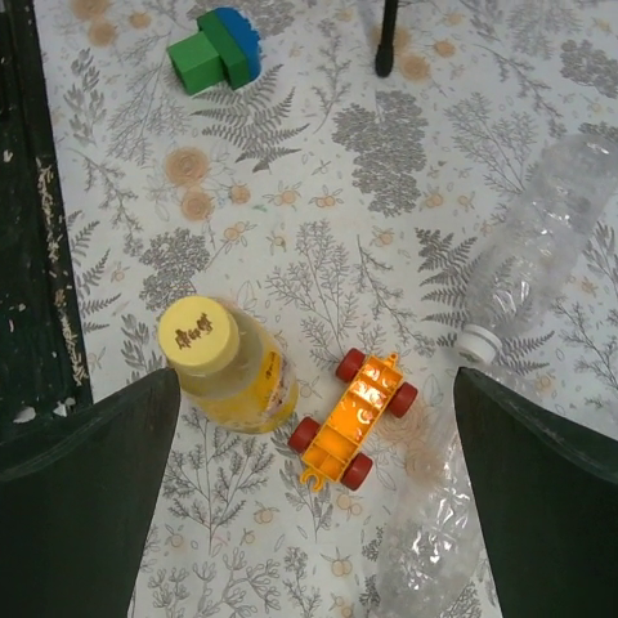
Which direction, left or right, would you tug the white cap near [477, 344] to get it farther from the middle of the image?
Answer:
right
Does the white cap near [477, 344] fail to be nearer the camera than the yellow bottle near [233, 367]?
Answer:
yes
Moving at the same steady speed straight from the camera, which could the gripper reach last, the yellow bottle near [233, 367] or the orange toy car?
Answer:
the orange toy car
To widen the gap between the white cap near [477, 344] and the orange toy car, which way in the picture should the white cap near [477, 344] be slid, left or right?
Answer:
right
If the yellow bottle near [233, 367] were turned to face away from the orange toy car, which way would it face in the image, left or right?
Answer:
left
Rotate this image 180 degrees: would the orange toy car then appear lower than the white cap near [477, 344]?
Answer:
no
